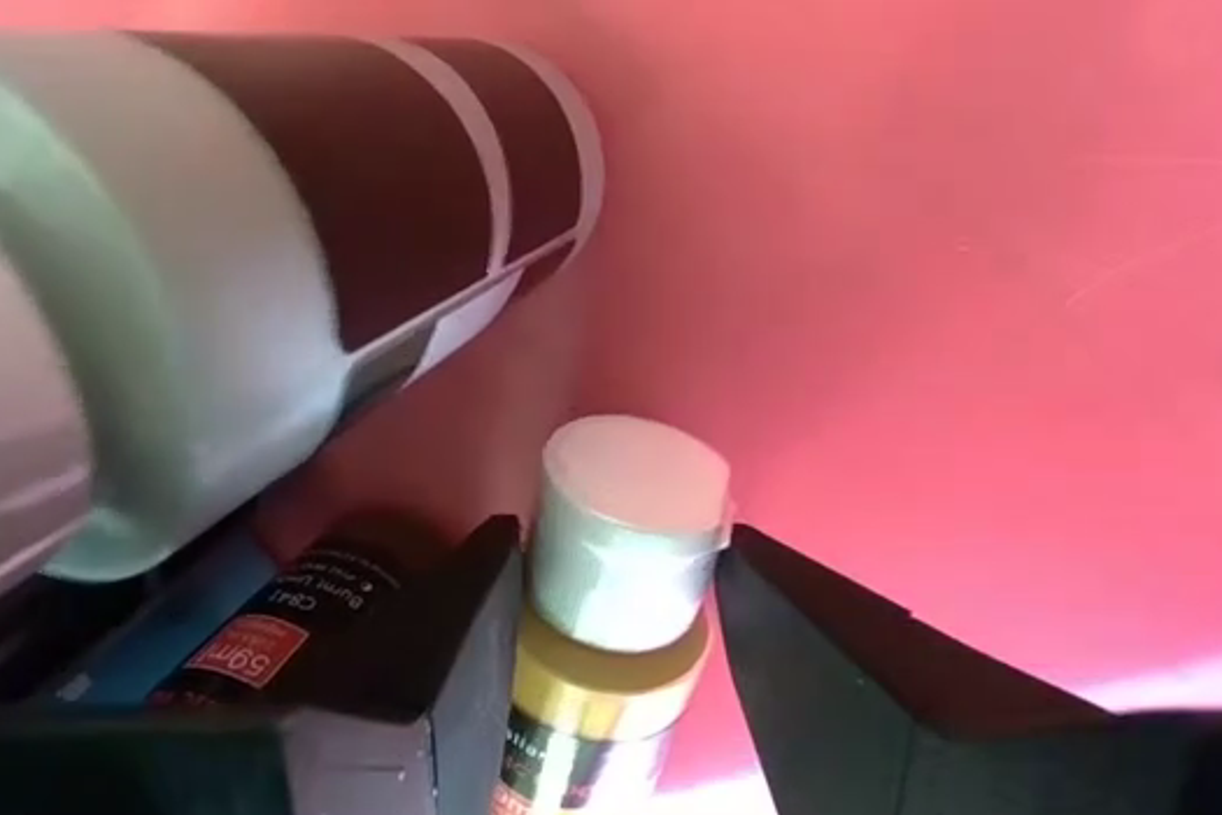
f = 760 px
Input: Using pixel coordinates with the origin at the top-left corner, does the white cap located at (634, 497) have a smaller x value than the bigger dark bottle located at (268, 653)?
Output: No
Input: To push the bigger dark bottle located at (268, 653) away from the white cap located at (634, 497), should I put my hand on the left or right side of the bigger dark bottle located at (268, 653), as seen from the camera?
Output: Right
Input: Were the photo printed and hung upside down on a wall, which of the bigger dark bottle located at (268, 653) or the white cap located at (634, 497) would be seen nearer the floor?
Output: The white cap
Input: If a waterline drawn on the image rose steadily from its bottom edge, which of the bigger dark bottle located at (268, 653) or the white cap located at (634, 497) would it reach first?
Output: The bigger dark bottle
